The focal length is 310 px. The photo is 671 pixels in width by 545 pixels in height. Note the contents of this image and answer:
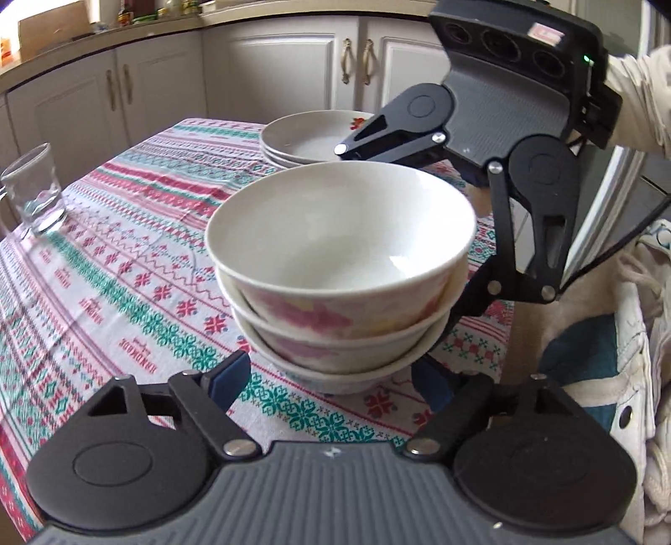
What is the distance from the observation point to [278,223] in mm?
164

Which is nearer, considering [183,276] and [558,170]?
[558,170]

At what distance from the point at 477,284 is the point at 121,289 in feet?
0.818

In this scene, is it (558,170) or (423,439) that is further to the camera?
(558,170)

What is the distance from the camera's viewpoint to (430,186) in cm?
14.7

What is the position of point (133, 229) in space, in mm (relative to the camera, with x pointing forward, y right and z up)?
(265, -201, 54)

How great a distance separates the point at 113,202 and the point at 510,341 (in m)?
0.431

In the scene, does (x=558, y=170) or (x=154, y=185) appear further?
(x=154, y=185)

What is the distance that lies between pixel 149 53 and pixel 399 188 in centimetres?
109.5

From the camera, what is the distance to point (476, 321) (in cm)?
19.9

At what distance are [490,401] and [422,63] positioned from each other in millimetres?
871

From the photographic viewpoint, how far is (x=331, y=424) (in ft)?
0.499

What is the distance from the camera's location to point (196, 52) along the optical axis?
855 mm

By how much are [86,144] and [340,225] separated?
987mm

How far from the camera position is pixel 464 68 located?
14.6 cm

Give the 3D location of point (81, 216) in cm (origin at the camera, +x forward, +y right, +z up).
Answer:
(28.3, -30.5, 8.0)

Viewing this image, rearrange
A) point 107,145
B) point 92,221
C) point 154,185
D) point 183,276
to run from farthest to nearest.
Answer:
point 107,145 → point 154,185 → point 92,221 → point 183,276

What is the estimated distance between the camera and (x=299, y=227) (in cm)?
16.8

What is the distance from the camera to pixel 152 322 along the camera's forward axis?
190 mm

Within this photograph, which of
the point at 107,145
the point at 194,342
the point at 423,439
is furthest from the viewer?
the point at 107,145

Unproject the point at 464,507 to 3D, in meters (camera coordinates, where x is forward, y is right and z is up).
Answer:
(0.038, 0.021, -0.037)

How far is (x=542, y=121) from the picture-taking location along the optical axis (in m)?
0.125

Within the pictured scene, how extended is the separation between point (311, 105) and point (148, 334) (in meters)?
0.925
